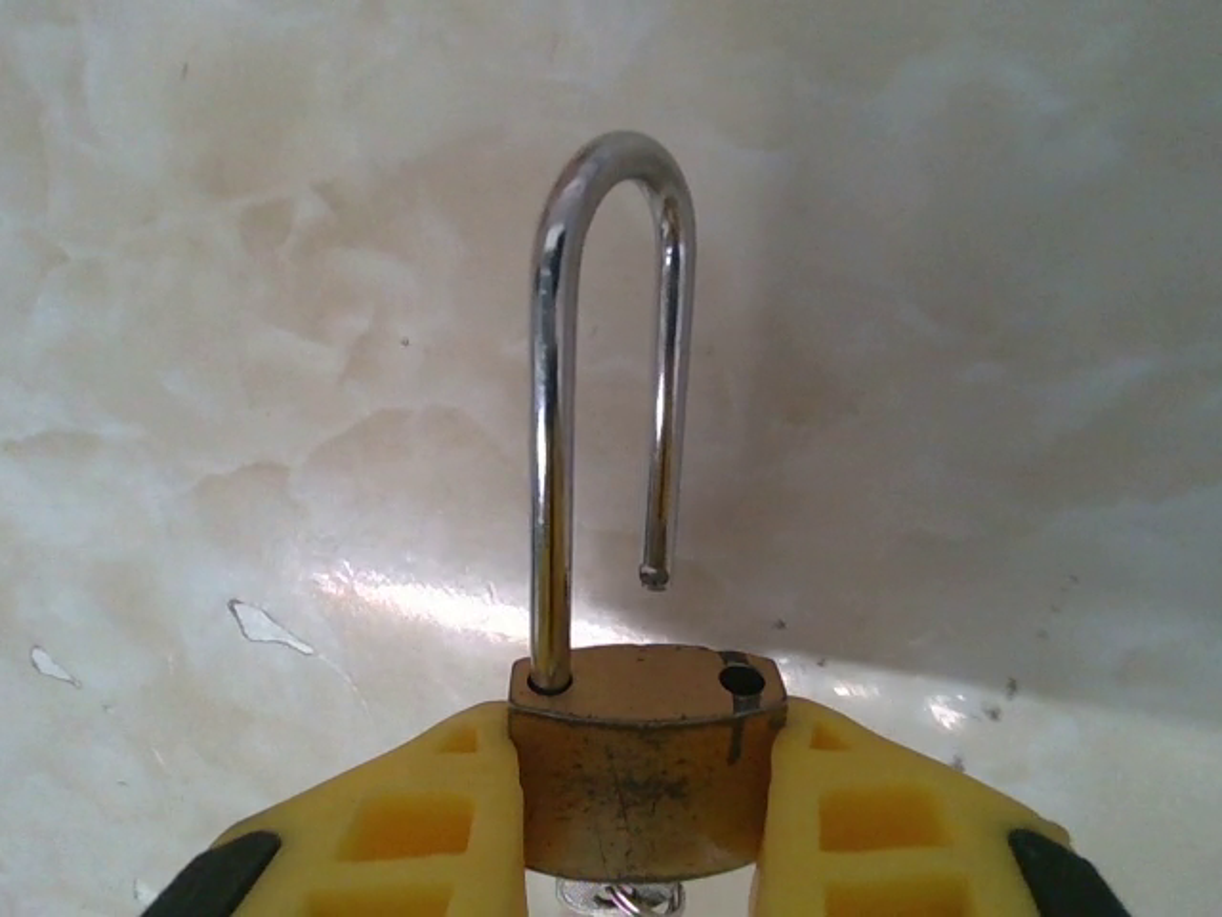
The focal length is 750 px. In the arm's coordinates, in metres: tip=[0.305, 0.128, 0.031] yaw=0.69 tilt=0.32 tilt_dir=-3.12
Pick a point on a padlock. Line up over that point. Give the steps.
Padlock: pixel (648, 755)
Where the gripper would land: (652, 663)
Gap right in the picture ≈ 0.007 m
Gap up in the picture ≈ 0.008 m (measured in the arm's xy plane; from this camera angle, the point appears below the landing spot)
Picture right, in the arm's axes = (cos(yaw), sin(yaw)) = (cos(0.69), sin(0.69)) = (0.771, 0.637)
Picture up, in the arm's axes = (-sin(yaw), cos(yaw)) = (-0.637, 0.771)
Move = gap right * picture right + gap up * picture up = 0.007 * (0.771, 0.637) + 0.008 * (-0.637, 0.771) = (0.000, 0.011) m
New position = tip + move = (0.305, 0.128) + (0.000, 0.011) = (0.305, 0.139) m
Distance to move = sqrt(0.000^2 + 0.011^2) = 0.011 m
Lined up already (within 0.02 m)? 0.011 < 0.02, so yes
